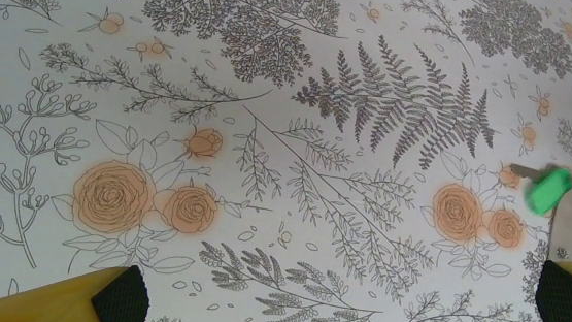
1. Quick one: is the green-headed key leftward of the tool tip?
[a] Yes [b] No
b
